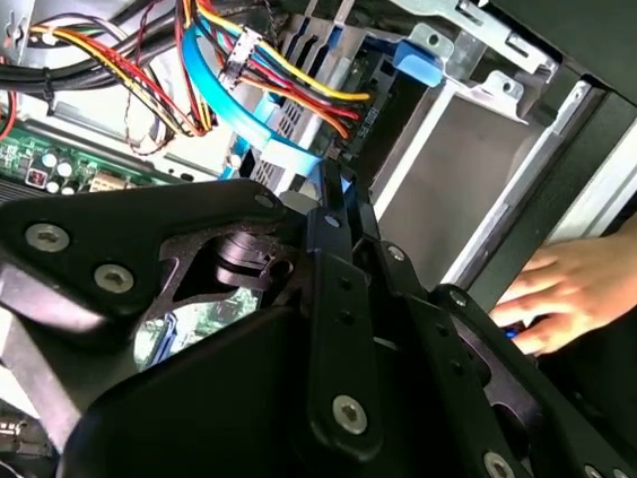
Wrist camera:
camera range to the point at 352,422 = 6.5 centimeters
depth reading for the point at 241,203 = 10.6 centimeters
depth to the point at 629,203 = 46.3 centimeters
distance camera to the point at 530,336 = 42.1 centimeters
